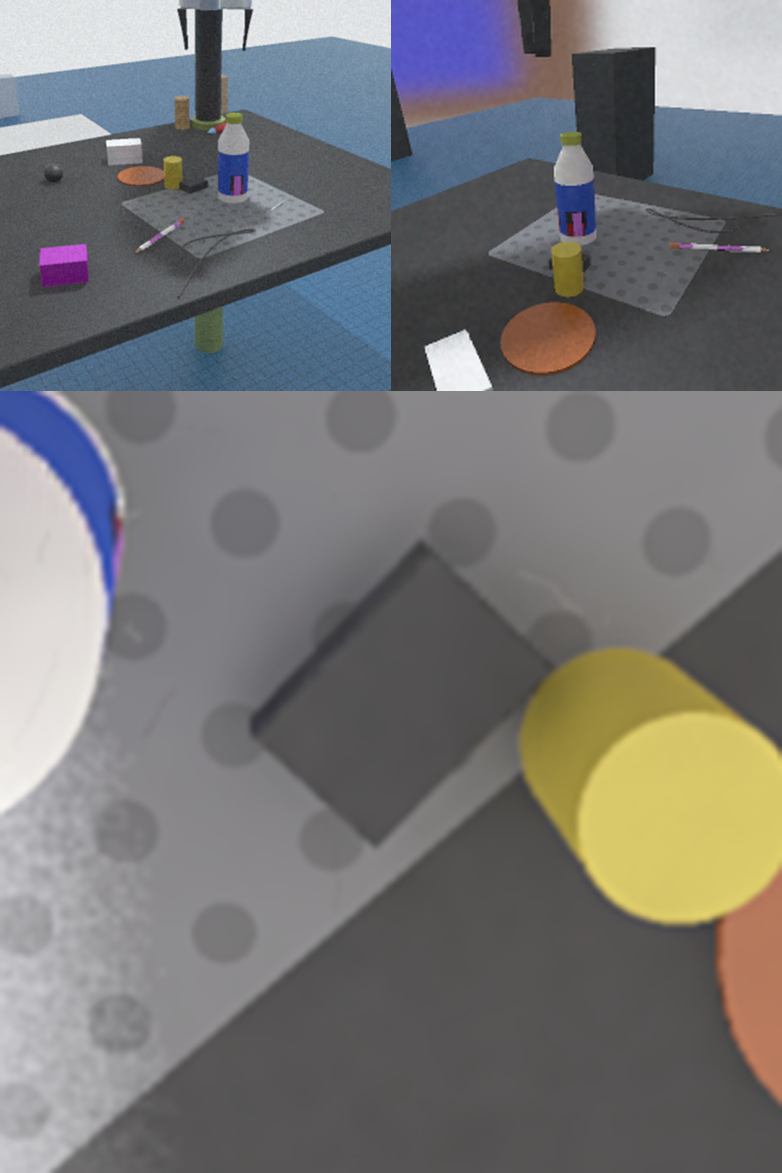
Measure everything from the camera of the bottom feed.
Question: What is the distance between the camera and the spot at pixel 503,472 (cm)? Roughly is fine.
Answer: ~36 centimetres

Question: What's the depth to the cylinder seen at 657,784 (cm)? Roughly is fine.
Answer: ~32 centimetres

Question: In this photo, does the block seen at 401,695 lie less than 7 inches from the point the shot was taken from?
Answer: no

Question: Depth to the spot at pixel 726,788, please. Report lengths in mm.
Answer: ~324 millimetres

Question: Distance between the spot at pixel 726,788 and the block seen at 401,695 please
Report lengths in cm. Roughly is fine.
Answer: ~6 centimetres

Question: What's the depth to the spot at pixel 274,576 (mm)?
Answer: ~364 millimetres

